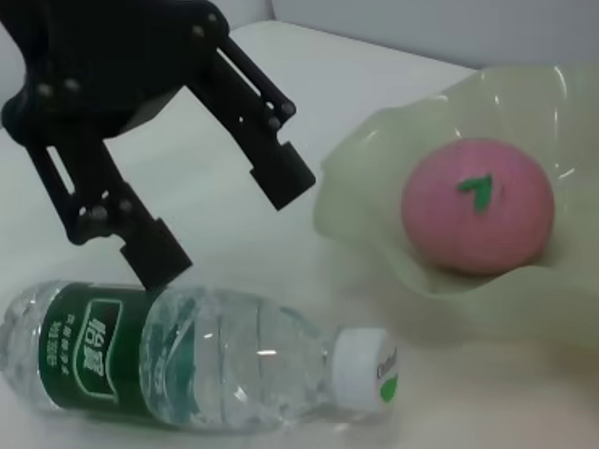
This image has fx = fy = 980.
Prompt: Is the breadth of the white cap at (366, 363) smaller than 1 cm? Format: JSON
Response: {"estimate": false}

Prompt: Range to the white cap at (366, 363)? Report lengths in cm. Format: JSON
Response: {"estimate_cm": 37.0}

